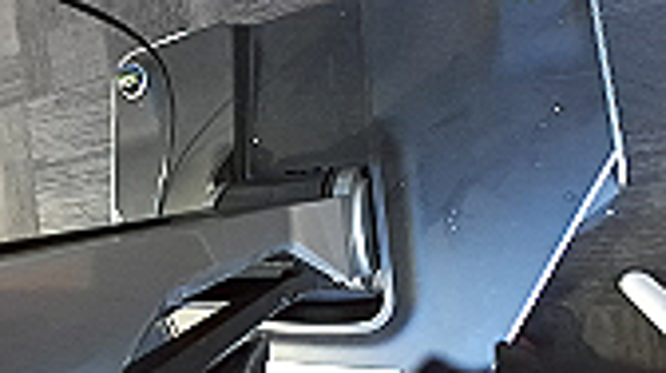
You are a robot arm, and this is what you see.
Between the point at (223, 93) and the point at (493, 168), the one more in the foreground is the point at (493, 168).
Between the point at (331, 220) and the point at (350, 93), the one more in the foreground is the point at (331, 220).
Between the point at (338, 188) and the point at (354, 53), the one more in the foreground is the point at (338, 188).
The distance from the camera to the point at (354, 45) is 452 millimeters.
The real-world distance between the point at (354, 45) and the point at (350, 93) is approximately 65 millimeters.
